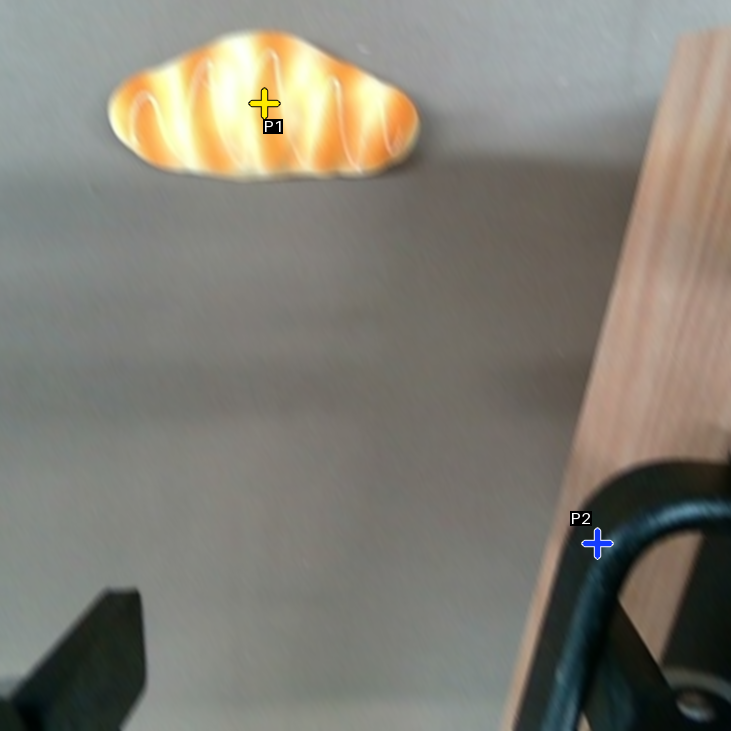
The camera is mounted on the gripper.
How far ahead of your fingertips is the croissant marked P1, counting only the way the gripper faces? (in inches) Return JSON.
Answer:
{"value_in": 6.6}
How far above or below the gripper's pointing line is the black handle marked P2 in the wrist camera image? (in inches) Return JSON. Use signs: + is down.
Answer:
{"down_in": -0.8}
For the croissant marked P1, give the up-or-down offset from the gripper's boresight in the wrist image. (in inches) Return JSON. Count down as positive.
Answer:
{"down_in": -4.9}
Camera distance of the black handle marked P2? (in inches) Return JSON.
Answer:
{"value_in": 5.0}
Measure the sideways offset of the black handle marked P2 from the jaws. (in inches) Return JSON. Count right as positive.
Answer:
{"right_in": 1.8}
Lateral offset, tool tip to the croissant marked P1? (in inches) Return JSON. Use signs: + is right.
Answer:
{"right_in": -1.8}
